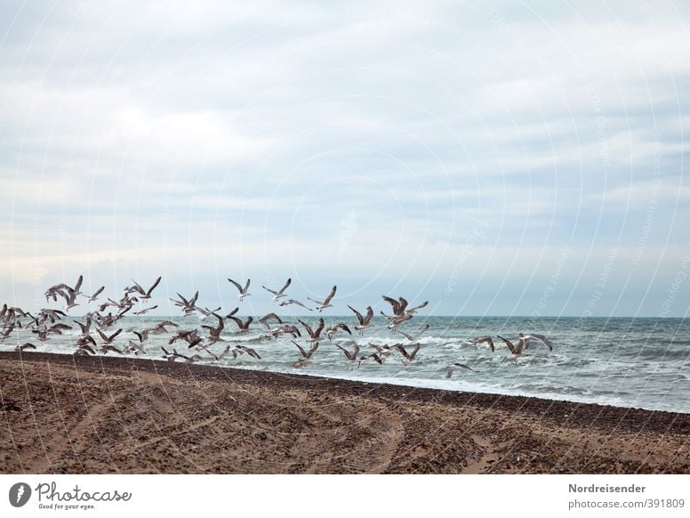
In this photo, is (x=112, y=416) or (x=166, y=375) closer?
(x=112, y=416)

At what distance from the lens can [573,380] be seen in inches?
985

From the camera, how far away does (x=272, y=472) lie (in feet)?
38.5

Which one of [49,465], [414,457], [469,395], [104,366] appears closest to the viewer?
[49,465]

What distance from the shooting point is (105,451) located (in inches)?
453

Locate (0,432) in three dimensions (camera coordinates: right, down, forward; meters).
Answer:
(-5.80, 2.91, 12.17)

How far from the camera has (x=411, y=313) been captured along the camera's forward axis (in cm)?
1934

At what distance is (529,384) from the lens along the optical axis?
2366 cm

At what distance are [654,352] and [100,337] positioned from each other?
106ft

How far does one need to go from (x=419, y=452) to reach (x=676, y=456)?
5149 mm

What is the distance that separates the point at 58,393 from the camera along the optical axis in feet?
52.8

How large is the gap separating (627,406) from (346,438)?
9.68 metres

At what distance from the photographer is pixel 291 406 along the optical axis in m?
17.5

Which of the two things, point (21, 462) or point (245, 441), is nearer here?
point (21, 462)

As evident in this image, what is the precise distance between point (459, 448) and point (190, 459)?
16.4 feet

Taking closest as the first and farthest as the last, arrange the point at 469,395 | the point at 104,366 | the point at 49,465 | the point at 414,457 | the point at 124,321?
the point at 49,465
the point at 414,457
the point at 469,395
the point at 104,366
the point at 124,321

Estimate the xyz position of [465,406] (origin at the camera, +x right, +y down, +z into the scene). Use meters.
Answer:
(3.17, 3.88, 19.02)

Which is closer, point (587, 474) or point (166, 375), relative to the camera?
point (587, 474)

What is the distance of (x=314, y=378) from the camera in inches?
974

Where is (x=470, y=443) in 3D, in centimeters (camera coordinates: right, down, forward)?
(243, 357, 1395)

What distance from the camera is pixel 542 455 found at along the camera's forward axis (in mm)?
13272

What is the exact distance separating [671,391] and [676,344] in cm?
1668

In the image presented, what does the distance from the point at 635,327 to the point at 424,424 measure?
5155 cm
